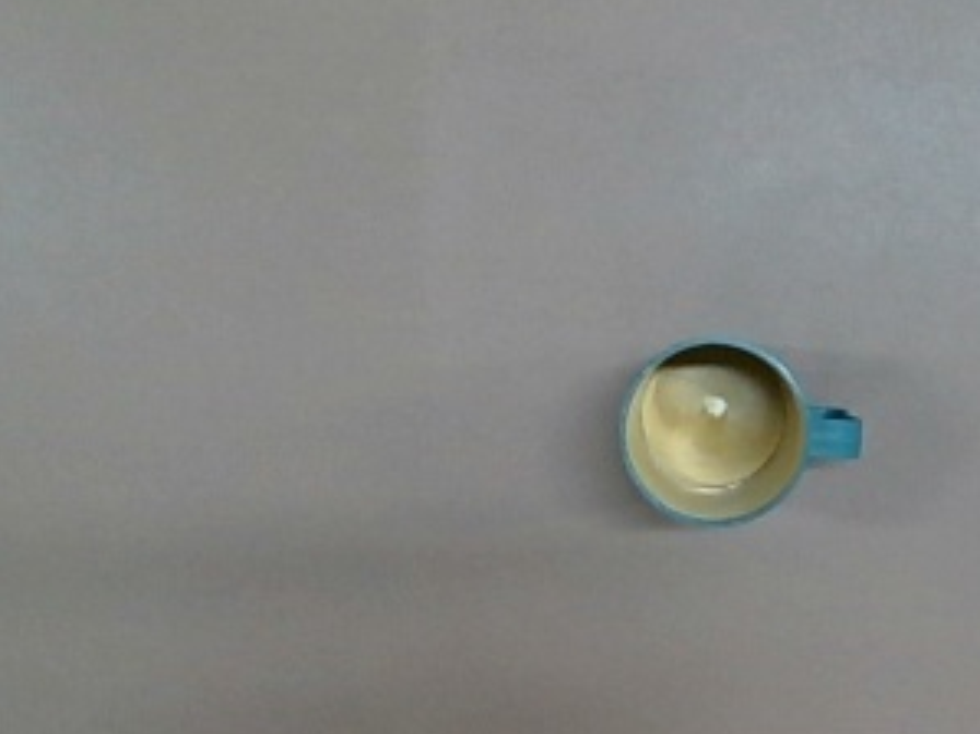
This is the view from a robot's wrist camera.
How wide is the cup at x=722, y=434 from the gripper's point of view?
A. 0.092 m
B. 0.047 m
A.
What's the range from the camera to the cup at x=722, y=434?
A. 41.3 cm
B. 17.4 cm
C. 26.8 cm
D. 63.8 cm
D.
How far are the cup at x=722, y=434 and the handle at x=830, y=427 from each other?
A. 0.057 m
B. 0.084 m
A.
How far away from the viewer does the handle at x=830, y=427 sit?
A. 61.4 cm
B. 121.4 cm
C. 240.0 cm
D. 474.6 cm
A.
